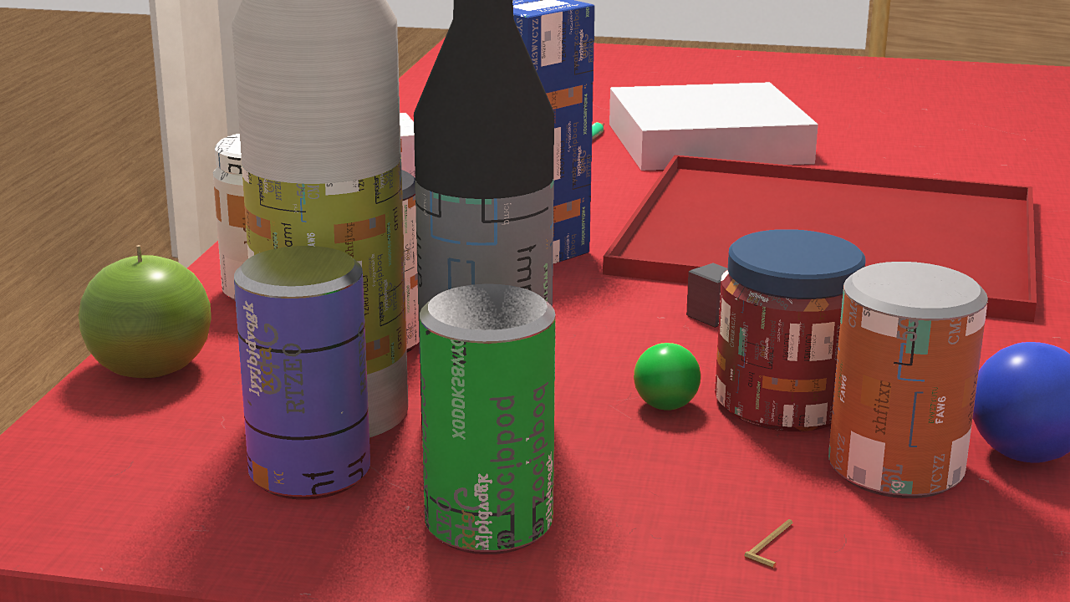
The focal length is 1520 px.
Depth to the ball seen at (667, 376), please. (in inches) Tell me briefly.

Around 34.9 inches.

Which has the lower depth value, the box seen at (711, 124) or the jar seen at (782, 327)? Tell me briefly.

The jar, by the look of it.

Is the separation between the point at (506, 289) and the camera under 20 inches? Write 1 for yes and 0 for no.

0

Is the point at (256, 197) farther from the camera than the point at (600, 327), or is it the other way around? Tell me briefly.

Looks like the point at (600, 327).

How far from the camera would you say the hex key seen at (765, 543) is? (in inches) Answer in a sentence.

I'd estimate 30.2 inches.

How far does the hex key seen at (765, 543) sit from the jar seen at (782, 327)? (in inches) Answer in a sentence.

My estimate is 5.5 inches.

How far is the box seen at (711, 124) located from the ball seen at (667, 376)? (in inches) Answer in a sentence.

My estimate is 19.9 inches.

